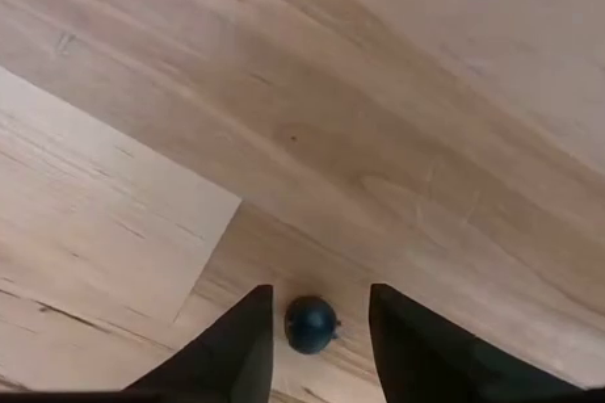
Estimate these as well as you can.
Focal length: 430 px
What two moves in the plane normal to the approach direction would put the TCP in line with the small dark berry at pixel (311, 326)? No need to be exact.
0 centimeters left, 1 centimeter down

